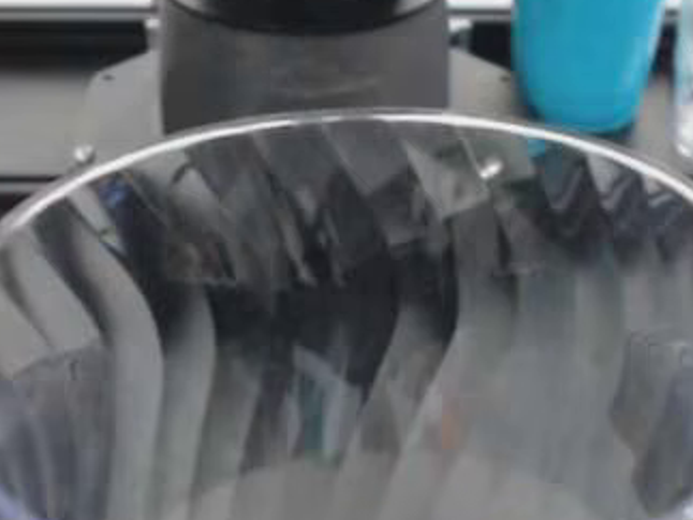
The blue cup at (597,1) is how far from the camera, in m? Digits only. 0.612
